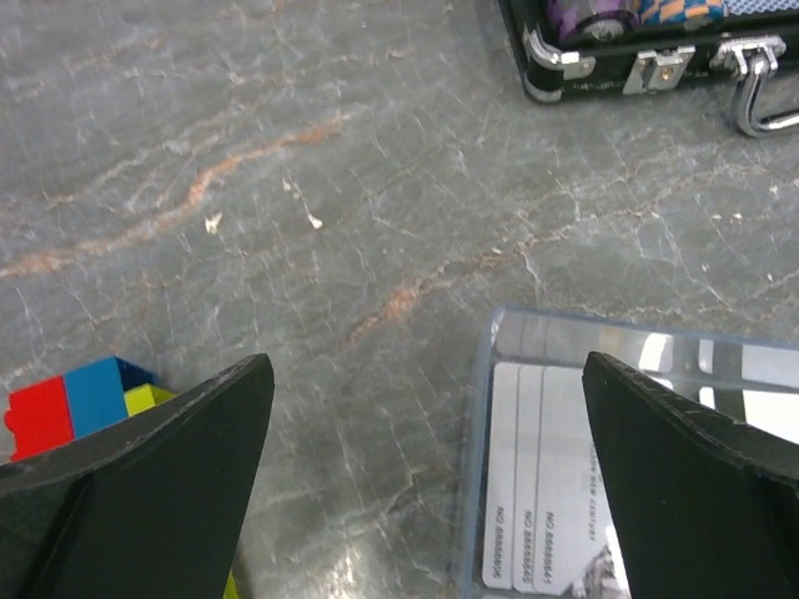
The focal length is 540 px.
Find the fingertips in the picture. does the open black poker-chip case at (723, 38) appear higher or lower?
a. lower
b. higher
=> b
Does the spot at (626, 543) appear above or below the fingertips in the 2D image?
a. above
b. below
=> b
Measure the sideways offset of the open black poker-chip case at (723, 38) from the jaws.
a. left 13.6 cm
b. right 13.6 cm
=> b
